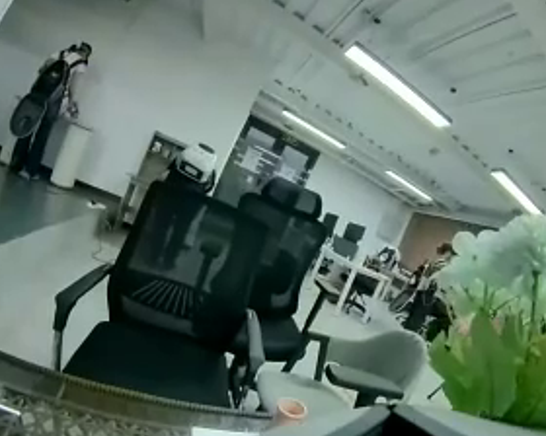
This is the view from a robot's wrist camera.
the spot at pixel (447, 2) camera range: 67in.
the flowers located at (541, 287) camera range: 4in.
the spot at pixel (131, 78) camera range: 150in.
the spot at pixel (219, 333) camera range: 43in.
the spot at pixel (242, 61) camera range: 164in.
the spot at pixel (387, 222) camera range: 188in.
